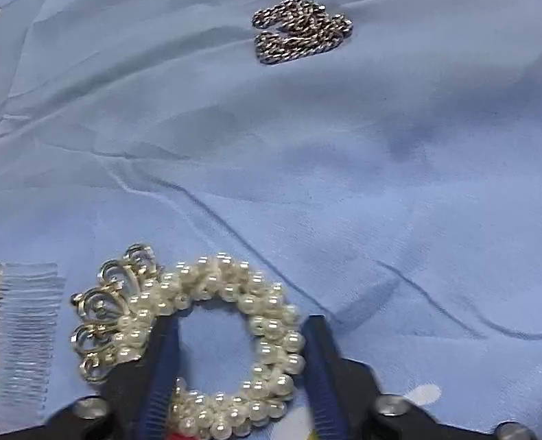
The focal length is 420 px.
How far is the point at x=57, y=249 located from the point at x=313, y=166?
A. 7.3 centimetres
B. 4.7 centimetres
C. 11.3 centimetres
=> C. 11.3 centimetres
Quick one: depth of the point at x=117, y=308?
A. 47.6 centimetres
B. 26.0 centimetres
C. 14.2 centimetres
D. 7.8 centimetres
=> C. 14.2 centimetres
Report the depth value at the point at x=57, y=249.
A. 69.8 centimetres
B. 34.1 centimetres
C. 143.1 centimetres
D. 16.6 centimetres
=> D. 16.6 centimetres
